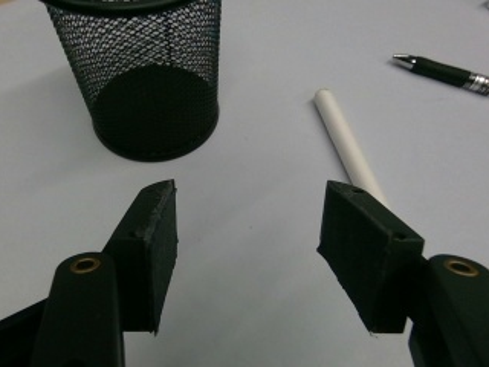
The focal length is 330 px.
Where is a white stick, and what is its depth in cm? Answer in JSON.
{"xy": [349, 144], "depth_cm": 20.3}
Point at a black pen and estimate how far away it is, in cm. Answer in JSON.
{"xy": [471, 81], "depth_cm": 24.1}
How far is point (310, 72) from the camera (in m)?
0.26
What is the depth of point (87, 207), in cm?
18.9
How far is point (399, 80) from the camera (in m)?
0.25
